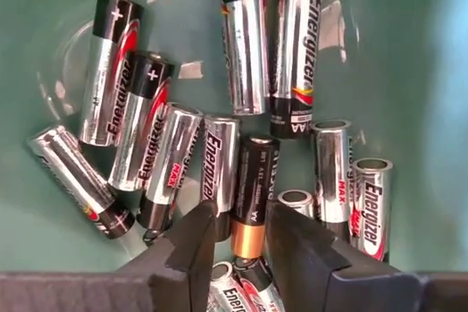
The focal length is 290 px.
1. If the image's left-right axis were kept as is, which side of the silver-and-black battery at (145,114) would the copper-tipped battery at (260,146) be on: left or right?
Right
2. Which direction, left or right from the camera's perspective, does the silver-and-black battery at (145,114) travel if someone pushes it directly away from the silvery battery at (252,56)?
Left
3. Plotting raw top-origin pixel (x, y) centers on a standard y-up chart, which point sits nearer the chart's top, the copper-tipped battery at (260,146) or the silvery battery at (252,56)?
The copper-tipped battery
